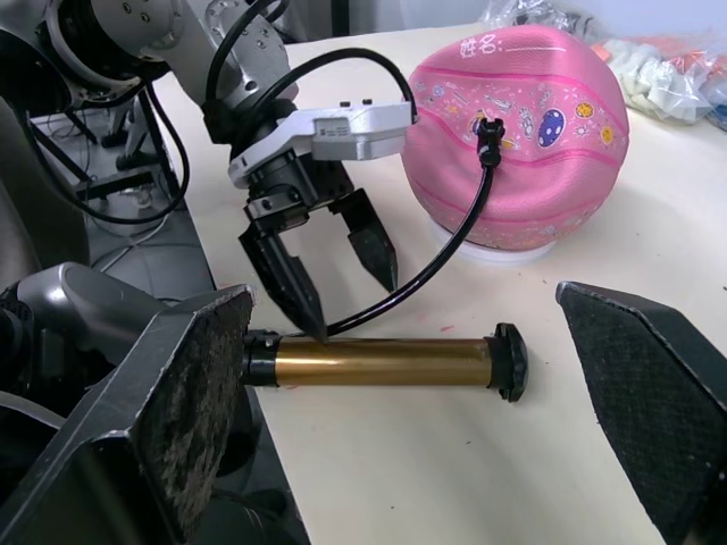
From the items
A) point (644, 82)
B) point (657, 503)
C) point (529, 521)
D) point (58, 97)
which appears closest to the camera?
point (657, 503)

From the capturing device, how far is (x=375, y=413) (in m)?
0.247

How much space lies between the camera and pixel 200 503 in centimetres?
7.1

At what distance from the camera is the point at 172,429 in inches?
2.44

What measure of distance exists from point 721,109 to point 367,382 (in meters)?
0.581

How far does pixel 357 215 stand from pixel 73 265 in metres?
0.283

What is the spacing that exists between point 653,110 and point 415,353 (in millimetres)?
518

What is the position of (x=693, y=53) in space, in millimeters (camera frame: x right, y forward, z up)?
(442, 584, 288)

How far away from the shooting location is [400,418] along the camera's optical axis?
0.804 ft

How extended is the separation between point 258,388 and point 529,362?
0.546 feet

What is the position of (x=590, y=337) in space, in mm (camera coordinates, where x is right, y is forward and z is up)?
(46, 89, -14)

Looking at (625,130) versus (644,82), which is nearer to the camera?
(625,130)

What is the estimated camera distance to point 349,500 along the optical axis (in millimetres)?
212

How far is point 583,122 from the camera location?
0.897ft

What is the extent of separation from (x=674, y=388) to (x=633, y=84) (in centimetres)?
64.4

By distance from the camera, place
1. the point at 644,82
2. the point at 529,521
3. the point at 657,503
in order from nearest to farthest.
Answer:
the point at 657,503, the point at 529,521, the point at 644,82

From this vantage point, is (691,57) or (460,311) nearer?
(460,311)

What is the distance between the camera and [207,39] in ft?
0.751

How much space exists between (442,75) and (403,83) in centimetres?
7.9

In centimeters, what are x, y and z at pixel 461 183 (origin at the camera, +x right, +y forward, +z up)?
(6.9, 31.1, 6.0)

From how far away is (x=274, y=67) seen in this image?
24.6 centimetres

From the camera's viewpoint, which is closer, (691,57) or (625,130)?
(625,130)

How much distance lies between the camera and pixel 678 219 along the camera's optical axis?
1.300ft
